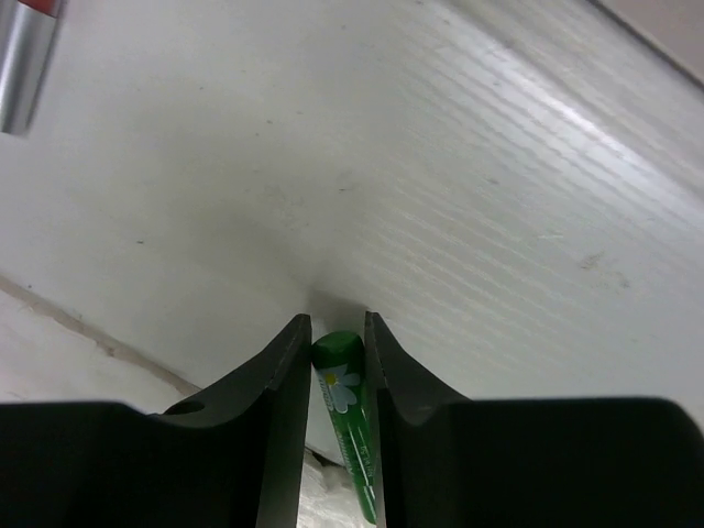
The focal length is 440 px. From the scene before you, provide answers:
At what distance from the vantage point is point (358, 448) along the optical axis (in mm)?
148

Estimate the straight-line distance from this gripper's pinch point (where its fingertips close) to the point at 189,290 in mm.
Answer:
54

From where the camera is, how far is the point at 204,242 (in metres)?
0.15

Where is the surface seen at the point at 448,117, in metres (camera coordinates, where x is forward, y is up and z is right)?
(0.134, 0.046, 0.029)

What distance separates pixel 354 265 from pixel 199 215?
55 millimetres

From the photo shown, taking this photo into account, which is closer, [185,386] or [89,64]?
[89,64]

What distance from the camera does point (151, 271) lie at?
0.502 ft

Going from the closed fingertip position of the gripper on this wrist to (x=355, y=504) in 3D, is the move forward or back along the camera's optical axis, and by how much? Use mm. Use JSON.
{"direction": "forward", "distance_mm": 21}

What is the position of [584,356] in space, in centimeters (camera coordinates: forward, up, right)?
(15.1, -3.1, 8.0)

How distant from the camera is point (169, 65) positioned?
135 millimetres

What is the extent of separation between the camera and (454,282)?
147mm

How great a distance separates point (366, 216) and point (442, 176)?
2.7cm

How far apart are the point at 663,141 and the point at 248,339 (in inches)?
5.91

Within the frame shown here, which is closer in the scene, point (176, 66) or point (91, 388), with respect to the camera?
point (176, 66)

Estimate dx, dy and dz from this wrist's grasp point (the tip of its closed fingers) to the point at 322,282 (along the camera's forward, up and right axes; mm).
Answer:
(1, 14, -6)

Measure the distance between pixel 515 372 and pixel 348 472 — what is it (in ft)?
0.24

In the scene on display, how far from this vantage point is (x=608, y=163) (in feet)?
0.44

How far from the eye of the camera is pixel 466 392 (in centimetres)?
15.7

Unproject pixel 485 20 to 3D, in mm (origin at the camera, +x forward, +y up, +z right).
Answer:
(126, 72, 39)

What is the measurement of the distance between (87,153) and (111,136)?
11 mm

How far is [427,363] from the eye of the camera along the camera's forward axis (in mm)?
155

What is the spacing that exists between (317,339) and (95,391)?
0.09 metres

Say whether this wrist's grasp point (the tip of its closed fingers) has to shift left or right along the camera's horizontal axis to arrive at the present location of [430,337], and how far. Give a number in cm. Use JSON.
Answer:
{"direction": "right", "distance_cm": 3.2}

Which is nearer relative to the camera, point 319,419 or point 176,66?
point 176,66

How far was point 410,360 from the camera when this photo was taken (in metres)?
0.10
